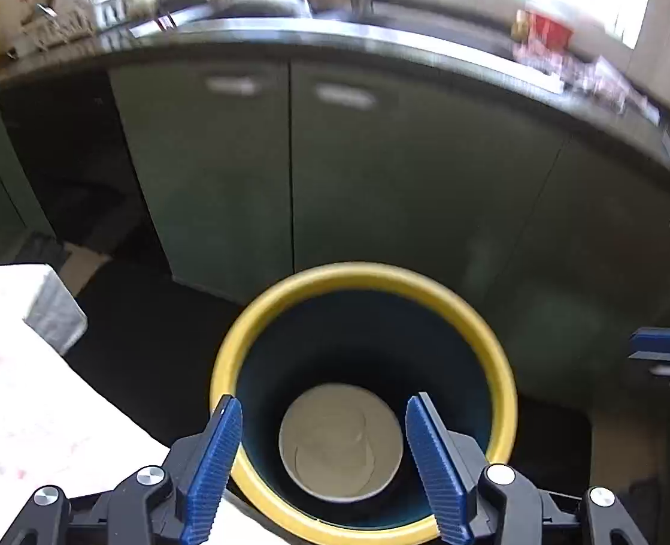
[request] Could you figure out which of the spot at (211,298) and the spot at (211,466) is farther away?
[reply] the spot at (211,298)
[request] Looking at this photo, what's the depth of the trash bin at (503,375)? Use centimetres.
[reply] approximately 25.7 cm
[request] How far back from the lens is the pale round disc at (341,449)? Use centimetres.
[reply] approximately 34.1 cm
